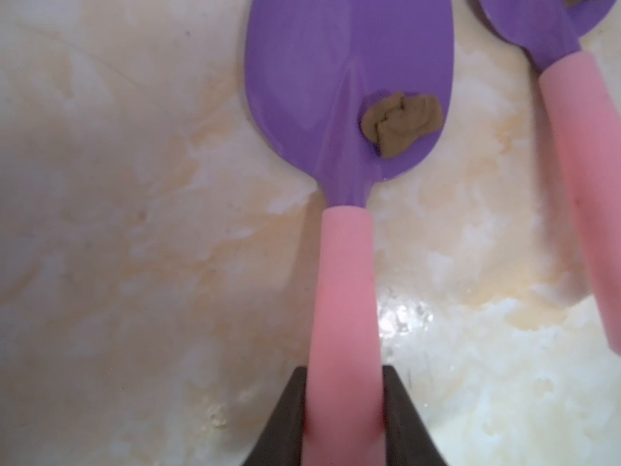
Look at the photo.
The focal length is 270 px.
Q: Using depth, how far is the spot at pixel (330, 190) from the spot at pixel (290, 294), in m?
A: about 0.038 m
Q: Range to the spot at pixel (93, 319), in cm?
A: about 9.9 cm
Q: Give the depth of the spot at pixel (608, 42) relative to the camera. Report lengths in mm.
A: about 102 mm
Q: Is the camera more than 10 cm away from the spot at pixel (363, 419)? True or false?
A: false
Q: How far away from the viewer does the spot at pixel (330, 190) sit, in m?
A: about 0.094 m
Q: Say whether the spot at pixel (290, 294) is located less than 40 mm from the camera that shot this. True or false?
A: false
